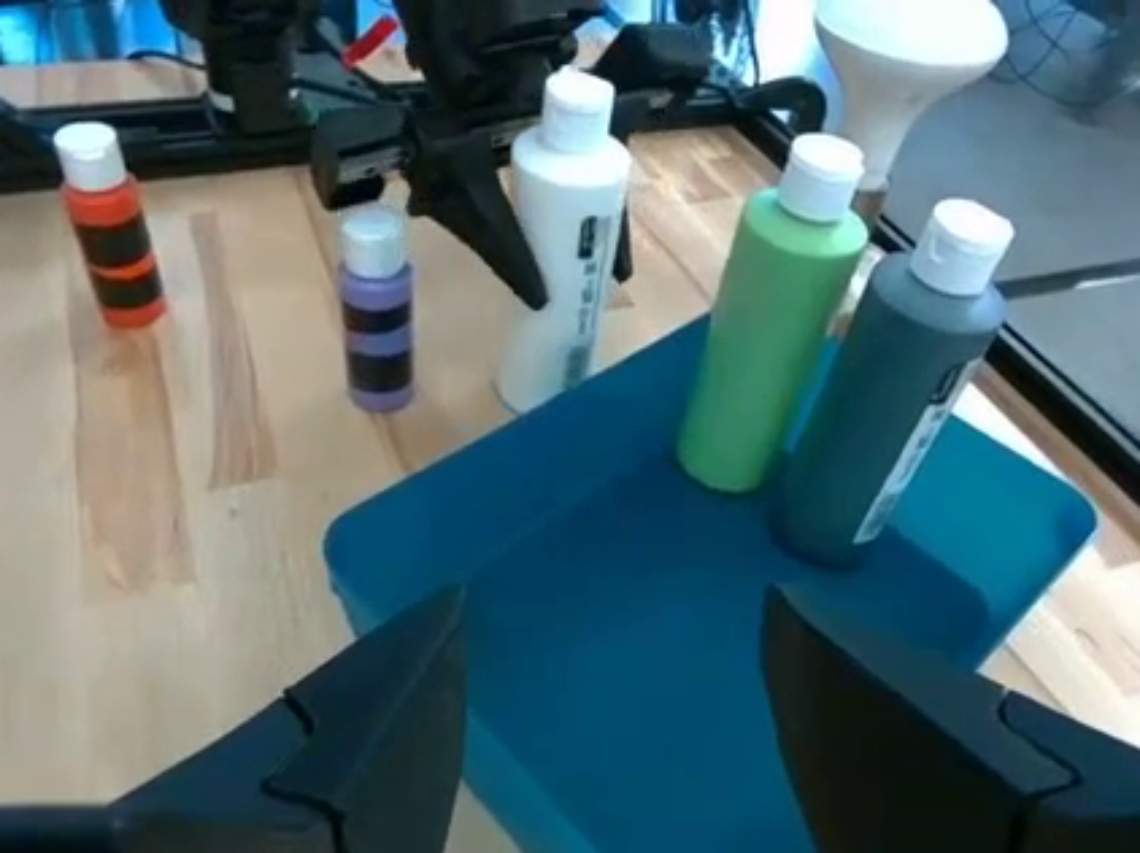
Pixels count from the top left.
To get the white bottle near x=565, y=160 over to the green bottle near x=800, y=241, would it have to go right or left in the image?
right
if the fingers only open to 0.02 m, is the green bottle near x=800, y=241 too wide for them?
Yep.
If the robot picked up the white bottle near x=565, y=160, which horizontal direction would it need to carry it to reach the grey bottle near x=930, y=311?
right
Suppose the fingers open to 0.08 m. Is the grey bottle near x=930, y=311 too wide to slip between them?
Nope.
in the photo, does the grey bottle near x=930, y=311 have to go down or up to get to the white bottle near x=565, y=160?
up
